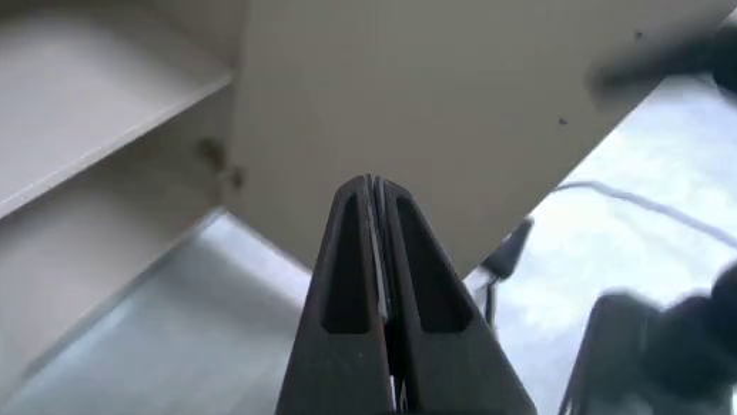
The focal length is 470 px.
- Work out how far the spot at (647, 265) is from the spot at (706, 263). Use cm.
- 30.4 cm.
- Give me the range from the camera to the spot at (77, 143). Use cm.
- 45.8 cm.
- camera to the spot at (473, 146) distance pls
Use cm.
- 53.7 cm.
